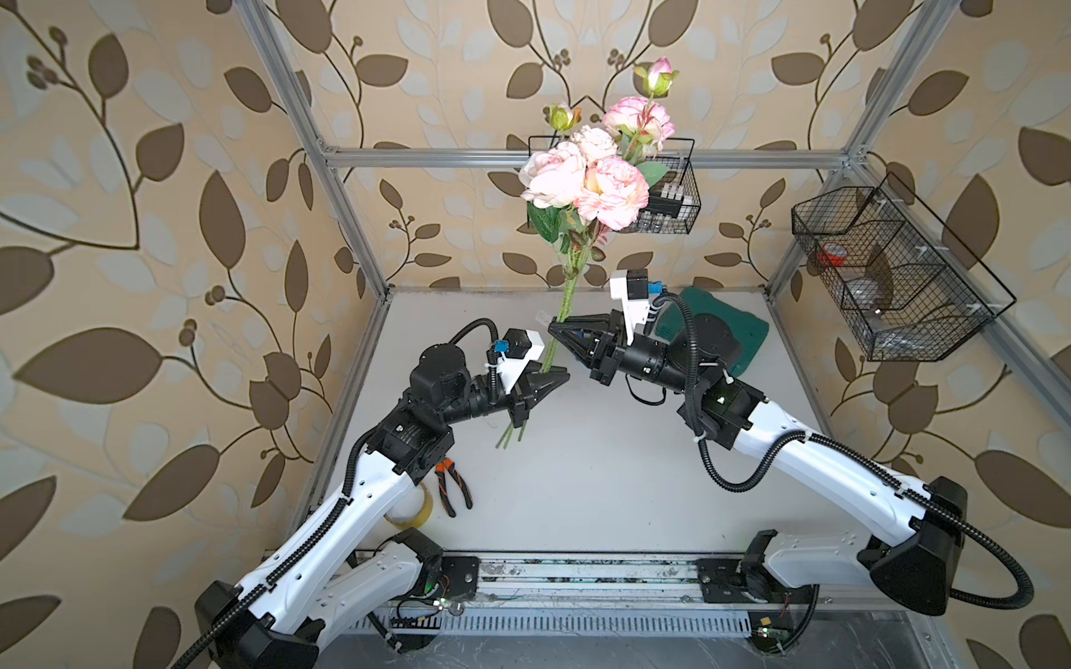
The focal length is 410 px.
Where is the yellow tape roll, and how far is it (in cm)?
(421, 518), 80.5 cm
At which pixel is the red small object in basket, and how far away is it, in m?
(824, 257), 0.835 m
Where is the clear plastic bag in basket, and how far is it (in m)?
(864, 293), 0.811 m
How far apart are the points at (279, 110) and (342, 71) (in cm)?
15.2
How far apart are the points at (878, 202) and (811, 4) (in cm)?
38.7
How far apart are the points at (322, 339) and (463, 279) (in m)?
0.42
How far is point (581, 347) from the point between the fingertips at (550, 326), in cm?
5.4
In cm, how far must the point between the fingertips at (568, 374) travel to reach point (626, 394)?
9.3
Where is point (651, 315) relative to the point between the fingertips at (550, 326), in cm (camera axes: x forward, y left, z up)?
-3.8, -13.0, 1.4
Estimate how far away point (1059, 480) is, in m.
0.56
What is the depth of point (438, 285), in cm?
124.0
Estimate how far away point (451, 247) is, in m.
1.14
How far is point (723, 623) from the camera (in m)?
0.71
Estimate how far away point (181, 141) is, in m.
0.61
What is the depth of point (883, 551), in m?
0.46
